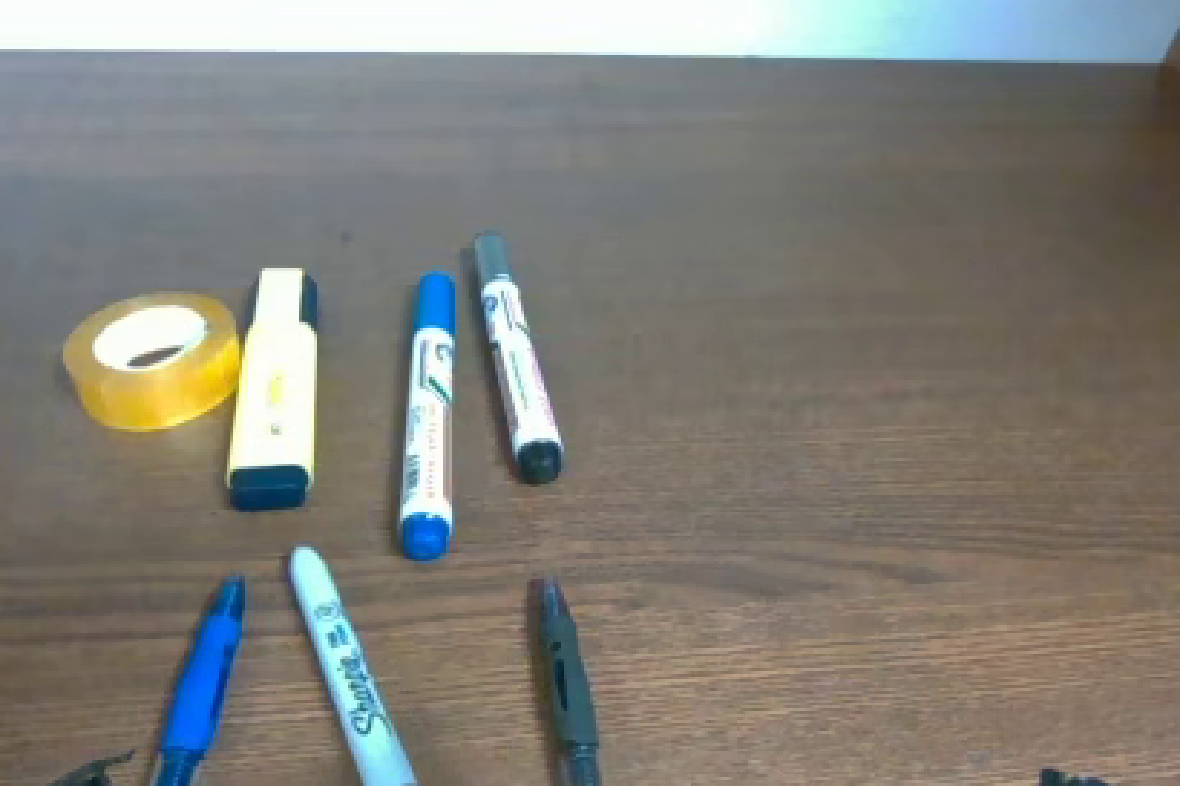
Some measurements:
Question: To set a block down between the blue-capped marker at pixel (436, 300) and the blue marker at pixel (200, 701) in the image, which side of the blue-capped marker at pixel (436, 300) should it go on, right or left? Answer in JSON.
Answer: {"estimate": "left"}

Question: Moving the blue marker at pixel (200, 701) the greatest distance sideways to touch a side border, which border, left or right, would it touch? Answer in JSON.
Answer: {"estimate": "right"}

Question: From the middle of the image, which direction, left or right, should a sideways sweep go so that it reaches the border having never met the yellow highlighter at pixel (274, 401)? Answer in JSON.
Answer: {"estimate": "right"}

